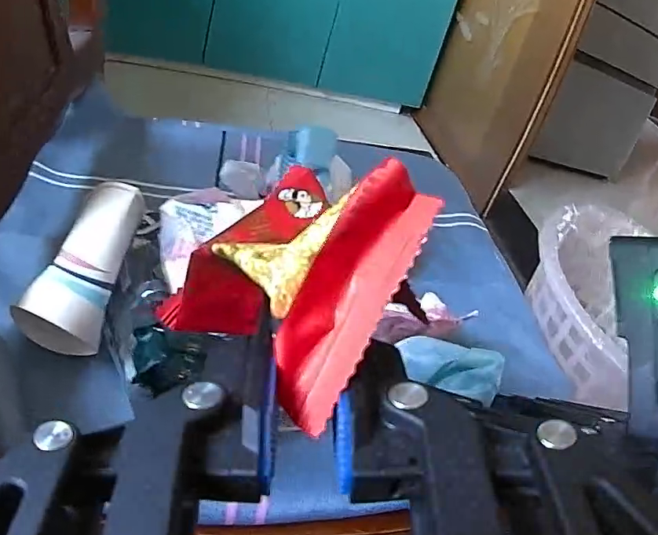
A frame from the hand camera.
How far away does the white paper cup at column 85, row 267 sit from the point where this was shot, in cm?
22.4 cm
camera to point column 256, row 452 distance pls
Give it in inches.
2.8 in
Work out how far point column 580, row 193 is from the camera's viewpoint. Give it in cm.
178.0 cm
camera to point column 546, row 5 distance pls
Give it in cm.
107.3 cm
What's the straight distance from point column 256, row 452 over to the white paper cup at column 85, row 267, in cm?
19.2 cm
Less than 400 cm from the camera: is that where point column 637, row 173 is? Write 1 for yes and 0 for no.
1
